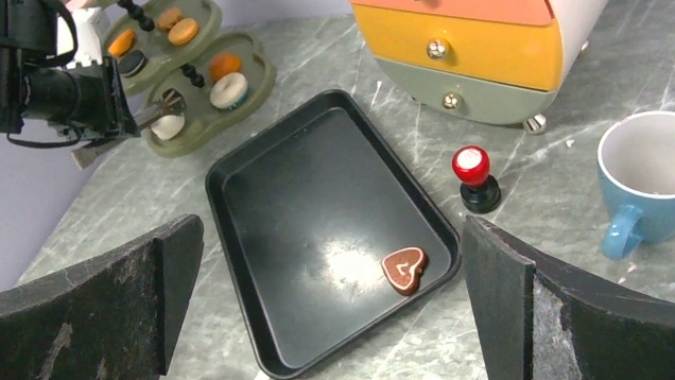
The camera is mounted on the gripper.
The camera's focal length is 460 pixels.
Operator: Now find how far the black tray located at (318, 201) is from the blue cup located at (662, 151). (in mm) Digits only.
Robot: 366
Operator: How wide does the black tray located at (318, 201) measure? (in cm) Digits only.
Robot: 24.1
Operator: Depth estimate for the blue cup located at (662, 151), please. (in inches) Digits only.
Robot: 15.1
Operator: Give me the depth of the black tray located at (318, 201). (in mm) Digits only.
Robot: 584
